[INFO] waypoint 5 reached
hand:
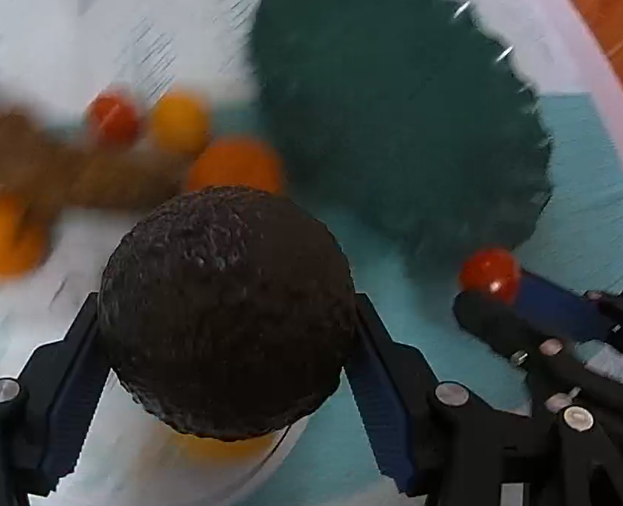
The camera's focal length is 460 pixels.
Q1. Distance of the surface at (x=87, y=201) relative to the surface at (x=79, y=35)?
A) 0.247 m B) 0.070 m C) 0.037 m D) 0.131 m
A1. D) 0.131 m

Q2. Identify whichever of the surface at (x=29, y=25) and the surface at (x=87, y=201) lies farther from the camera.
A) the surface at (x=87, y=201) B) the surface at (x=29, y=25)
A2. B) the surface at (x=29, y=25)

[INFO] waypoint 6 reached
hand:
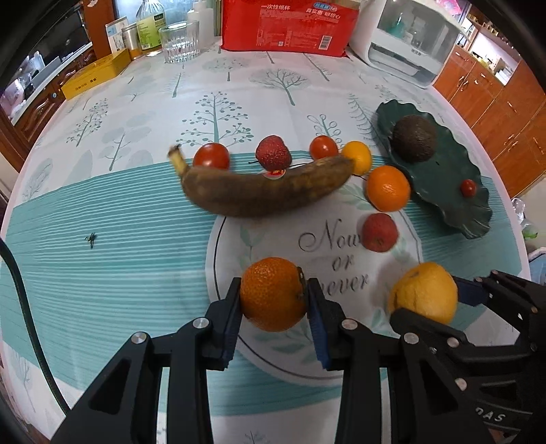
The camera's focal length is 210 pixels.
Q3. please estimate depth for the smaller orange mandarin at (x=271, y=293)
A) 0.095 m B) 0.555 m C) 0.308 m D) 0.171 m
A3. A) 0.095 m

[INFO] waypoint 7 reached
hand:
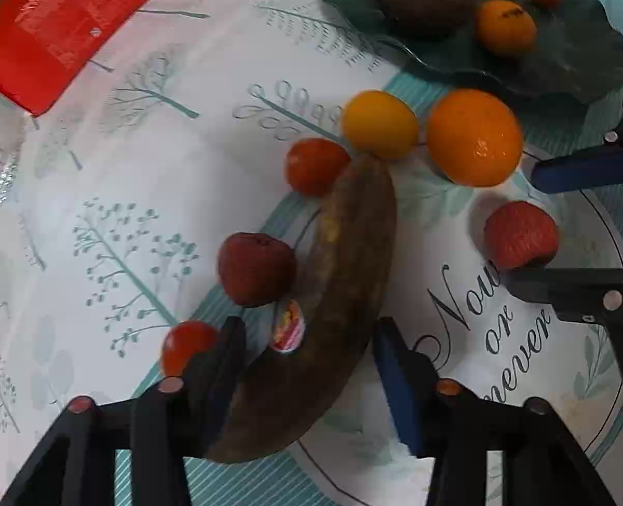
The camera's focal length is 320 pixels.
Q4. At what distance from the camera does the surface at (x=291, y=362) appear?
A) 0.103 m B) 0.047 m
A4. A) 0.103 m

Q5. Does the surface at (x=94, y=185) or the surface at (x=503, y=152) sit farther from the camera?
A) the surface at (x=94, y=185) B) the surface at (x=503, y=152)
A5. A) the surface at (x=94, y=185)

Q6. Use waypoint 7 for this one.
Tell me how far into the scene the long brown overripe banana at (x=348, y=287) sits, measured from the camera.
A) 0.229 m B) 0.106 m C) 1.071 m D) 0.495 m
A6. B) 0.106 m

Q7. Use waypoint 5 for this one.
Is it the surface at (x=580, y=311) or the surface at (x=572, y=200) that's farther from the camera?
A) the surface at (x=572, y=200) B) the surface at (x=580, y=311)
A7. A) the surface at (x=572, y=200)

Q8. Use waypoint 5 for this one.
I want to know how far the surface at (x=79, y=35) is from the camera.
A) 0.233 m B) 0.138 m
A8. A) 0.233 m

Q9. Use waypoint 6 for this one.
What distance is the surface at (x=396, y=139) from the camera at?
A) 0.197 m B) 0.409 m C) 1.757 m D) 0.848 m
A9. A) 0.197 m

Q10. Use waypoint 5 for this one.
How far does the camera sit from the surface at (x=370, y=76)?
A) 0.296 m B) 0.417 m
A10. A) 0.296 m

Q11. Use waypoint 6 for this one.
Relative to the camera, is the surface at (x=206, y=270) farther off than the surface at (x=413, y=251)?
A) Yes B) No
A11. B) No

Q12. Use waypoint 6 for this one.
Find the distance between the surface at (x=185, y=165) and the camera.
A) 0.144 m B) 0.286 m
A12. A) 0.144 m

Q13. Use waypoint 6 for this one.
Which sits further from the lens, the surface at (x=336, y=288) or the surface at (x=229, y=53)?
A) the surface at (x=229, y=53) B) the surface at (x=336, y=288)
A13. A) the surface at (x=229, y=53)

